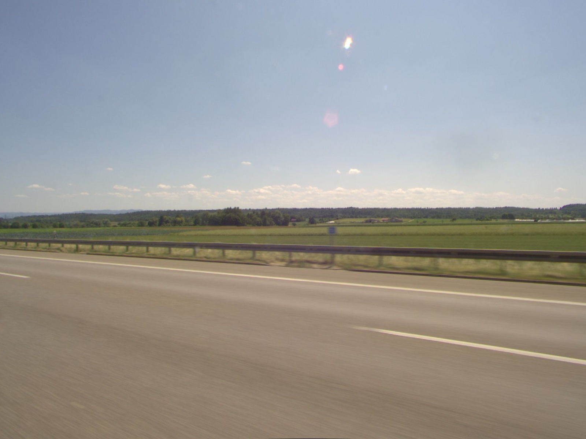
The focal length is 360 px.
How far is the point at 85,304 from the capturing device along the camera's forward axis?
746 centimetres

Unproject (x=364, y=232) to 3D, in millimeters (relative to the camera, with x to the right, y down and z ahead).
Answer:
(14477, 2470, 72343)

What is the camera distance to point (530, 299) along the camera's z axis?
7.55m

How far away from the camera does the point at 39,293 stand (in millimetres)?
8831

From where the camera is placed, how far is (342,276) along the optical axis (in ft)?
37.8

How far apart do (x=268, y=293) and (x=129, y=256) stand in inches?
572

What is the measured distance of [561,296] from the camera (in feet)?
25.8

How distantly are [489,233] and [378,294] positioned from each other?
59793 mm

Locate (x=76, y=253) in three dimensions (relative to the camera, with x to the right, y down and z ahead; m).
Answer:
(-13.62, 2.08, 23.27)

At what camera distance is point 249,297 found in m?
8.08

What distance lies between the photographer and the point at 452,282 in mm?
10066

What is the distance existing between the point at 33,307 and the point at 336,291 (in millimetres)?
6311

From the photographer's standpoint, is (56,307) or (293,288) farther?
(293,288)

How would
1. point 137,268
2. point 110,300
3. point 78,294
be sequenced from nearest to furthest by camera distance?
point 110,300
point 78,294
point 137,268

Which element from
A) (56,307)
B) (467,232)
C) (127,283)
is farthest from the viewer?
(467,232)

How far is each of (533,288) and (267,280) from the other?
7216 mm

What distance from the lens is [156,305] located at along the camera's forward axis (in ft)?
24.0

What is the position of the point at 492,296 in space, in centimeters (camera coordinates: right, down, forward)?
(447, 166, 786)

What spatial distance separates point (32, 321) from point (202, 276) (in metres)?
5.90

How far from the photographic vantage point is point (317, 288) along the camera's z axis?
9.15m

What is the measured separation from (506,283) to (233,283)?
7.67 m

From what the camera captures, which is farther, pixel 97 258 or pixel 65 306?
pixel 97 258

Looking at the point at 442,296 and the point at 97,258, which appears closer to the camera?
the point at 442,296
